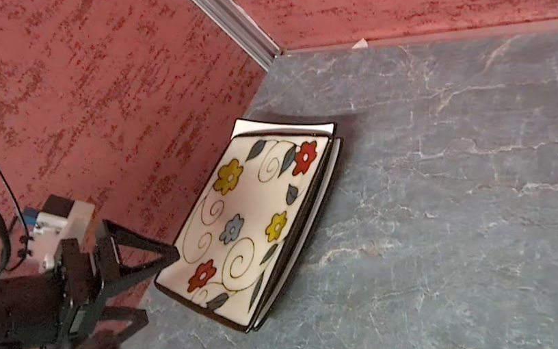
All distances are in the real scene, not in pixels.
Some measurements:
Please give distance of the spot at x=317, y=274 from the spot at x=134, y=319. Answer in a sentence.
As the crow flies, the spot at x=317, y=274 to the spot at x=134, y=319 is 203mm.
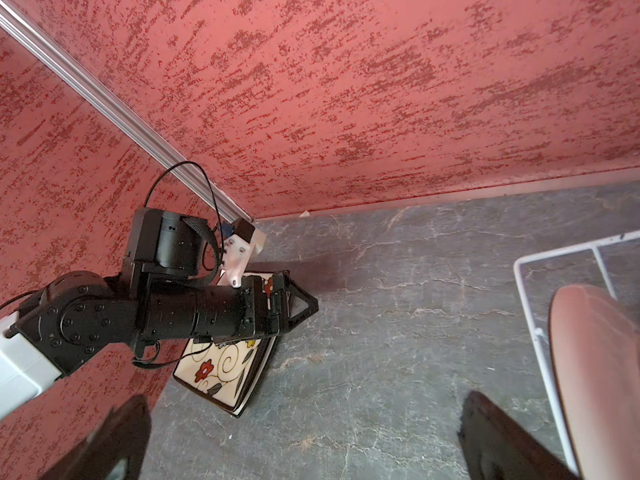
Please give distance of the spot at x=13, y=451 from the spot at x=505, y=103. Answer in a sentence.
As the crow flies, the spot at x=13, y=451 to the spot at x=505, y=103 is 874mm.
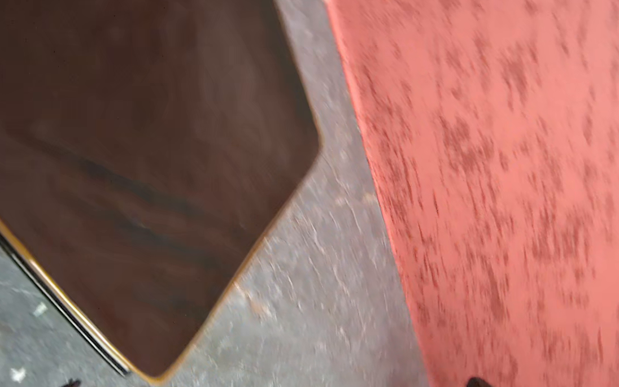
Please give distance of the spot at x=402, y=38 from the spot at x=33, y=316. Answer in a sentence.
As the crow flies, the spot at x=402, y=38 to the spot at x=33, y=316 is 405mm.
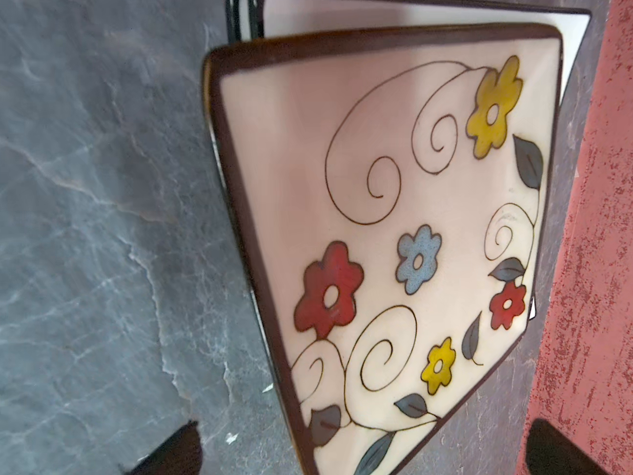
Please give distance of the spot at x=625, y=111 from the spot at x=281, y=332. Answer in a sentence.
As the crow flies, the spot at x=625, y=111 to the spot at x=281, y=332 is 401mm.
